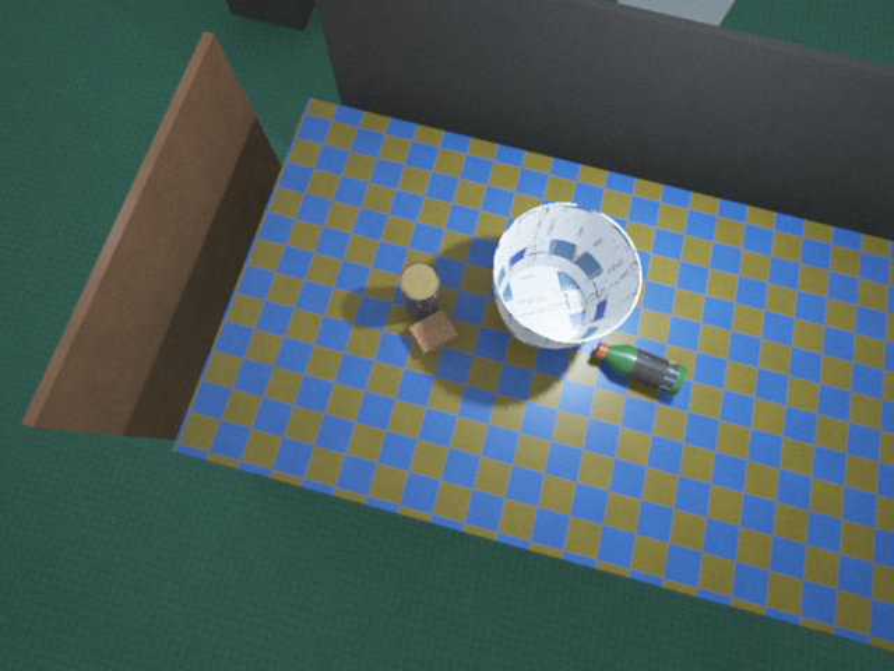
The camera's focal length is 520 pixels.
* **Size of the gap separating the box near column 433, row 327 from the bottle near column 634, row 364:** 24.8 centimetres
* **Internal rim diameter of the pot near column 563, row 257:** 22.3 centimetres
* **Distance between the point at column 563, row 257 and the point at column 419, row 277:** 28.4 centimetres
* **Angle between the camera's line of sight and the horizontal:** 76 deg
